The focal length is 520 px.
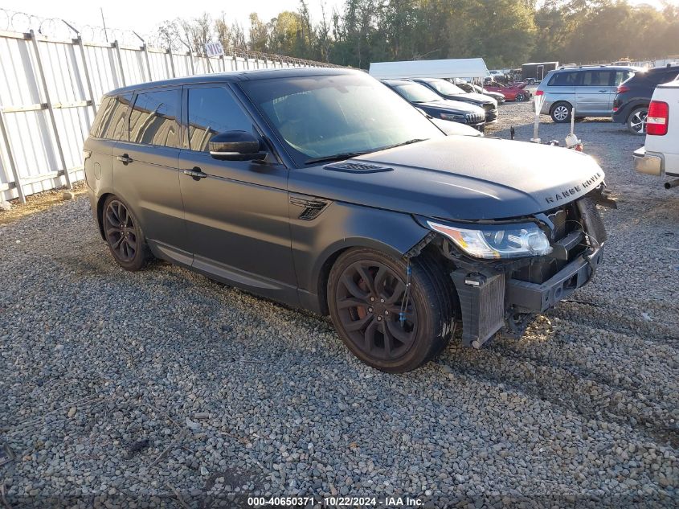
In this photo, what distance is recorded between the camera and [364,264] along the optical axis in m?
3.15

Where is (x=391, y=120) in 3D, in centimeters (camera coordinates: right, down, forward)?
(42, -107, 414)

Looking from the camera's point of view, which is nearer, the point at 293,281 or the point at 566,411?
the point at 566,411

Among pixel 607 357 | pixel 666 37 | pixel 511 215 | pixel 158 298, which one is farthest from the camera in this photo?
pixel 666 37

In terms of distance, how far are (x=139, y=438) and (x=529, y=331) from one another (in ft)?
8.65

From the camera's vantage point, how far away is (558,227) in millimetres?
3268

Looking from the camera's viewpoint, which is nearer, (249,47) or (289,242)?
(289,242)

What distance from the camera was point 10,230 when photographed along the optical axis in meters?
7.43

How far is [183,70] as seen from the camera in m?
14.6

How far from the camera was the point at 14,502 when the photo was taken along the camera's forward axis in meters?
2.48

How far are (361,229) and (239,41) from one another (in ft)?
258

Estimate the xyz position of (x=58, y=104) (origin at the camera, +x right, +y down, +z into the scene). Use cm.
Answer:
(-529, -283, 976)

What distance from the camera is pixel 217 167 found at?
387cm

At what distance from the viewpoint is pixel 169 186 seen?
14.3 feet

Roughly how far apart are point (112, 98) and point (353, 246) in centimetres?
353

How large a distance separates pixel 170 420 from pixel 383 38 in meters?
81.3

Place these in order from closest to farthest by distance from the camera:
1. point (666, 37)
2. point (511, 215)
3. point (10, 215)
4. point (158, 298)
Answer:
point (511, 215) < point (158, 298) < point (10, 215) < point (666, 37)

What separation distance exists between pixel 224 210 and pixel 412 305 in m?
1.68

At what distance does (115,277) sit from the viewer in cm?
532

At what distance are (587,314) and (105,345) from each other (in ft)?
12.0

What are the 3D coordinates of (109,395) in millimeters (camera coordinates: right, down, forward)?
(-1451, 888, 3273)

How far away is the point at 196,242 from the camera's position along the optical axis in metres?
4.27

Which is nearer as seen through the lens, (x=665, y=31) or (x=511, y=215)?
(x=511, y=215)
